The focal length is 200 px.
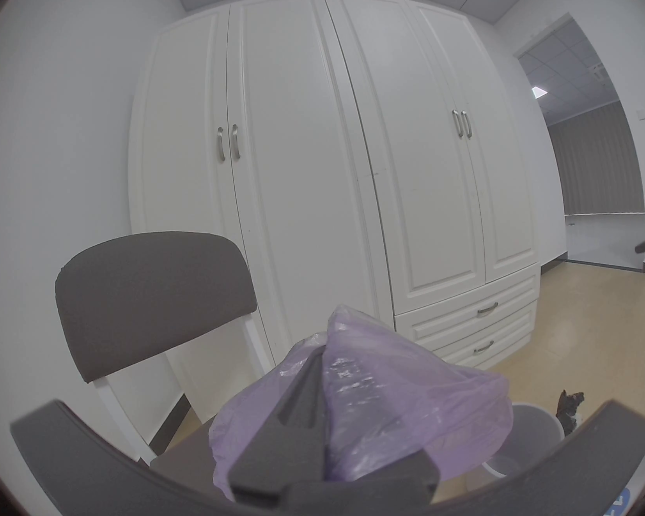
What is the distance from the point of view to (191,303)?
0.34m

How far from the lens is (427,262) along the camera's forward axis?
0.60 metres

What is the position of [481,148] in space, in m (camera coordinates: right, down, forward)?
(0.598, -0.407, 0.563)

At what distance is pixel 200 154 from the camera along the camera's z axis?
50.7cm

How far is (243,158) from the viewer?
0.52 m

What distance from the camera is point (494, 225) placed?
604 millimetres

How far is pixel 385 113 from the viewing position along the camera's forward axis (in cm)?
52.8

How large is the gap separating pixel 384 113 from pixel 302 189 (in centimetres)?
36.1

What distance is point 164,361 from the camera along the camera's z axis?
0.60 metres

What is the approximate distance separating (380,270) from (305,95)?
1.920ft

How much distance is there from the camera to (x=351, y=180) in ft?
1.80

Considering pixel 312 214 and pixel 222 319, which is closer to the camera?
pixel 222 319

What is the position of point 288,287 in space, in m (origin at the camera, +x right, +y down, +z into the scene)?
(-0.098, 0.086, 0.576)

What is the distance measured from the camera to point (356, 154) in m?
0.54

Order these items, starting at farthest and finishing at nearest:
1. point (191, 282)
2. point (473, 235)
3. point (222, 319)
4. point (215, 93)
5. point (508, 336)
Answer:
point (508, 336) > point (473, 235) > point (215, 93) > point (222, 319) > point (191, 282)

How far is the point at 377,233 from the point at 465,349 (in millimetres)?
606

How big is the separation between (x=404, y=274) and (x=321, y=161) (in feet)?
1.38

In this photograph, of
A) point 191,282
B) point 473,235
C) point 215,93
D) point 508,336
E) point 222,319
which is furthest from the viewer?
point 508,336

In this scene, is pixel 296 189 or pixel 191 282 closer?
pixel 191 282

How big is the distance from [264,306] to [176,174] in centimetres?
48.3

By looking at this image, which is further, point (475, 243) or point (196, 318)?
point (475, 243)

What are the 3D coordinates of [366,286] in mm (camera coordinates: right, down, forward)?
(131, 86, 592)

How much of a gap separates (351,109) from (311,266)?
49.2 centimetres
